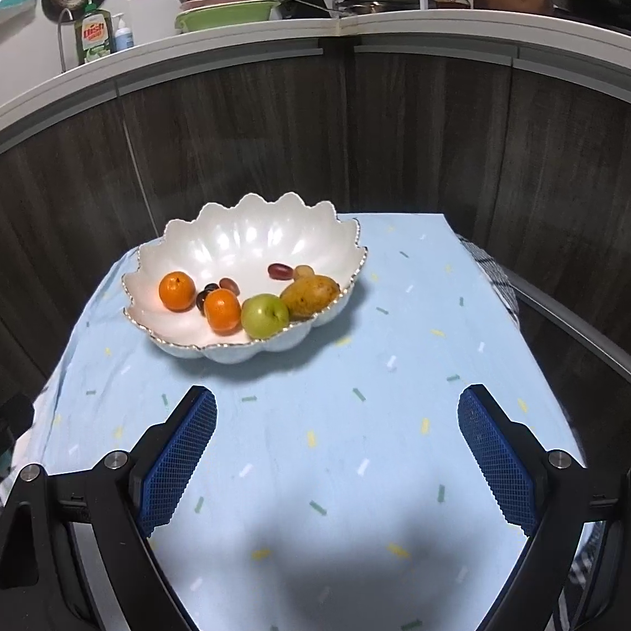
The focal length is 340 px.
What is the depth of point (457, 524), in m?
0.196
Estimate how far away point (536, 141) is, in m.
0.353
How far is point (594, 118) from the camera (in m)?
0.269
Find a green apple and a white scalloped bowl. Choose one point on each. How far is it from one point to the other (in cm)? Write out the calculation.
Green apple: pixel (265, 313), depth ≈ 31.6 cm
White scalloped bowl: pixel (234, 243), depth ≈ 45.7 cm
Difference across the image ≈ 11.5 cm
Depth difference = 45.7 - 31.6 = 14.1 cm
Total distance = √(difference across the image² + depth difference²) = √(11.5² + 14.1²) = 18.2 cm
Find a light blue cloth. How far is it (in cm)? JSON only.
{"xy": [403, 536], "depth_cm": 19.5}
